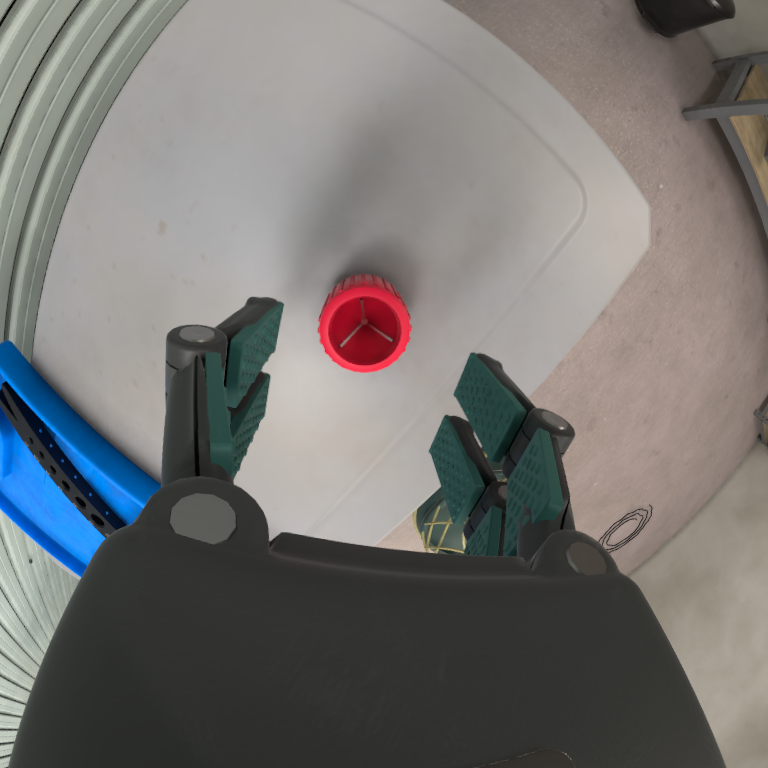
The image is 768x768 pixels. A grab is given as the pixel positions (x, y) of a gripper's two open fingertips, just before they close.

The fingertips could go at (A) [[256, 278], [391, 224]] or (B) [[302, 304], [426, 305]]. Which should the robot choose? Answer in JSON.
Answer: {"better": "B", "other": "misses"}

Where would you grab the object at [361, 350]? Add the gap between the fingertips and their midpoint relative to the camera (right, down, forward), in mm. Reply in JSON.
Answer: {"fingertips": [[307, 320], [422, 312]], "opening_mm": 74, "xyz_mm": [-12, -43, 220]}

